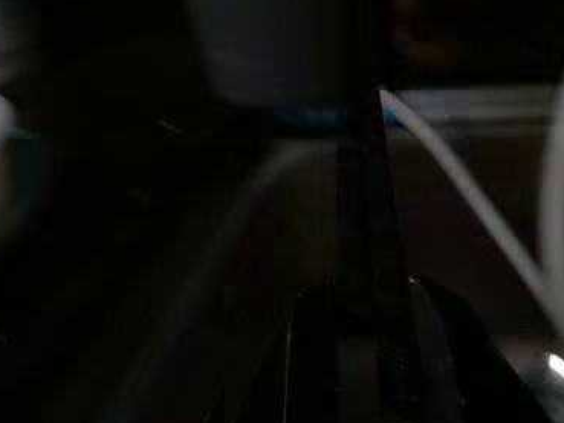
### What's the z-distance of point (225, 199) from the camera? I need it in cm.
approximately 34.4 centimeters

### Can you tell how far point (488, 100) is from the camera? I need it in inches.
approximately 14.8 inches

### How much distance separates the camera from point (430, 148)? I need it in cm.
approximately 38.5 centimeters

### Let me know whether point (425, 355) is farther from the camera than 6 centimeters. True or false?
true

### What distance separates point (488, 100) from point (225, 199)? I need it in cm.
approximately 17.6 centimeters

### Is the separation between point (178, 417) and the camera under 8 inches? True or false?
false

